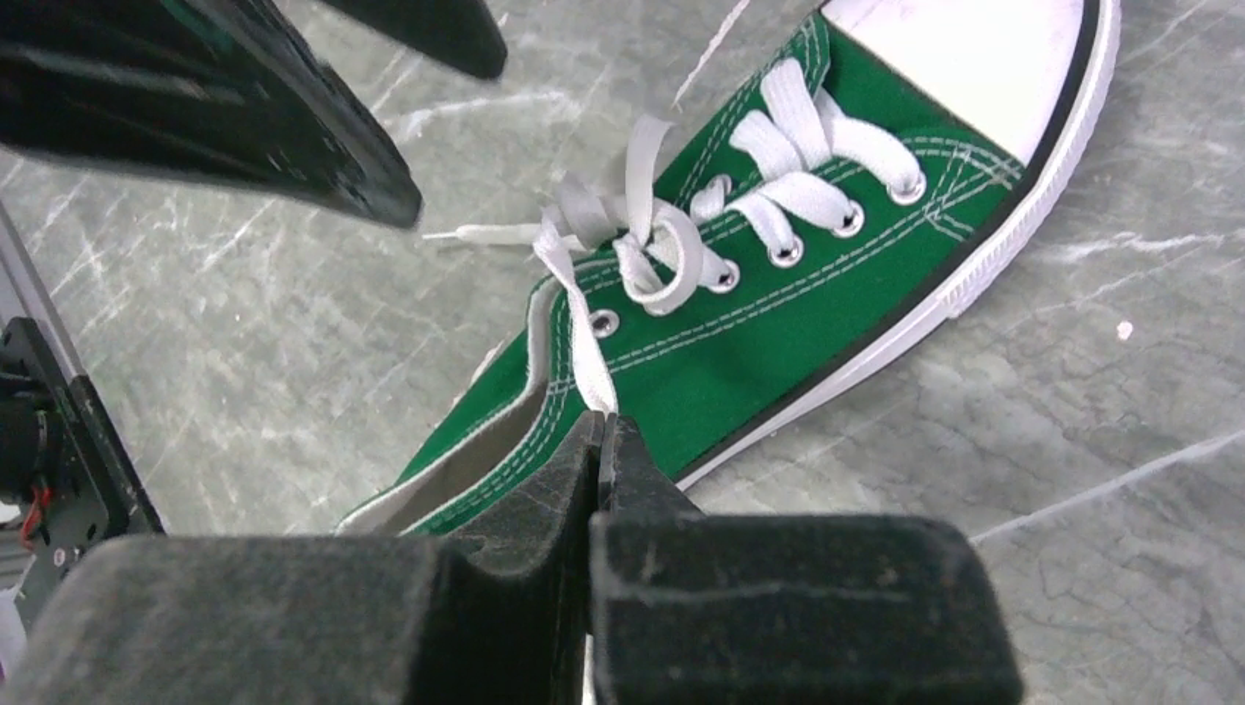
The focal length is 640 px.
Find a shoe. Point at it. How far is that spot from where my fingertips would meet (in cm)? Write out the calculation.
Where the fingertips would meet: at (609, 429), depth ≈ 14.9 cm
Shoe: at (836, 216), depth ≈ 16.4 cm
Ahead = object depth − fingertip depth = 16.4 − 14.9 = 1.5 cm
Right of the fingertips ≈ 5.8 cm
Down from the fingertips ≈ -5.3 cm
Distance = √(ahead² + right² + down²) = √(1.5² + 5.8² + (-5.3)²) = 8.0 cm
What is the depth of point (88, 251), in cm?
42.1
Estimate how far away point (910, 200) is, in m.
0.163
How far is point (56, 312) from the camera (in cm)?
43.1
